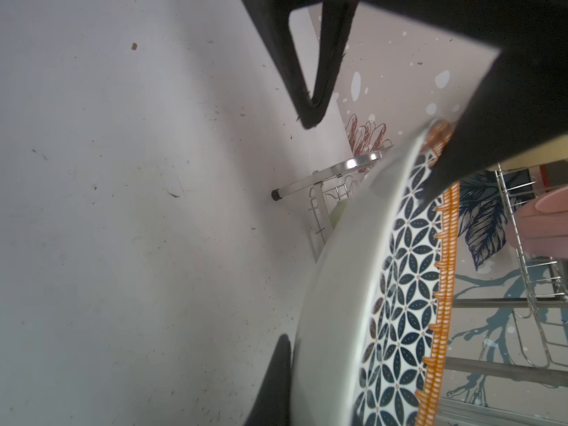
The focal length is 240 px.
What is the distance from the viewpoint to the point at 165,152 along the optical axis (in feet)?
0.867

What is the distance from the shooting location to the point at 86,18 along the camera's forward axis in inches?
9.27

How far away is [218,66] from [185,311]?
300mm

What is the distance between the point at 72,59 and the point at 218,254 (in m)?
0.211

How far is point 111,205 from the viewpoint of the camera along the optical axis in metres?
0.221

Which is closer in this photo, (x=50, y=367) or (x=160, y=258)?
(x=50, y=367)

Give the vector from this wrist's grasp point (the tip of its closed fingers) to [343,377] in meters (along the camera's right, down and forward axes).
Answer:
(0.007, -0.013, -0.039)

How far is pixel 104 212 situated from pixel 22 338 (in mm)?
90

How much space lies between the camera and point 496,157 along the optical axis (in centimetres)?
5.9

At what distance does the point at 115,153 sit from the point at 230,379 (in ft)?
0.791

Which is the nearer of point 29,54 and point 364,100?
point 29,54

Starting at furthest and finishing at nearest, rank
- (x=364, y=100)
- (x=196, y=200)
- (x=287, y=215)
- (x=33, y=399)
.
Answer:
(x=364, y=100), (x=287, y=215), (x=196, y=200), (x=33, y=399)

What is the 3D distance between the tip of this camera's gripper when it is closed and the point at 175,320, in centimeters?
18.6

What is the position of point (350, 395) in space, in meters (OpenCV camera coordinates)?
(0.015, 0.039, 0.054)

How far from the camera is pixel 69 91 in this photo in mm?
216

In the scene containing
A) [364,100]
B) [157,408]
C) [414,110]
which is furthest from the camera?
[364,100]

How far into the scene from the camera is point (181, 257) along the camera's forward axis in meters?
0.254

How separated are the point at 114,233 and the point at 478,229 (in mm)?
717

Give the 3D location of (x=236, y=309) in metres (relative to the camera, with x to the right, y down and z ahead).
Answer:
(-0.054, 0.106, 0.289)

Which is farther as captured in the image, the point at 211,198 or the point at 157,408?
the point at 211,198

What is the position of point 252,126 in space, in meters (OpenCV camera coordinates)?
(-0.046, -0.125, 0.371)

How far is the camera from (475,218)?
0.555 meters

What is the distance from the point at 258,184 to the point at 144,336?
0.697 feet

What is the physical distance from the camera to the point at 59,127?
20.6cm

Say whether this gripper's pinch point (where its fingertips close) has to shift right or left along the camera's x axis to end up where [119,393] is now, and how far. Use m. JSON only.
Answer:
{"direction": "left", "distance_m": 0.134}

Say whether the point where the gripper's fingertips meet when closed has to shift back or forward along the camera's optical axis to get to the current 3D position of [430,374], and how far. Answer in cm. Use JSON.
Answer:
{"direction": "forward", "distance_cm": 6.8}

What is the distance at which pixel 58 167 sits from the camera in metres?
0.201
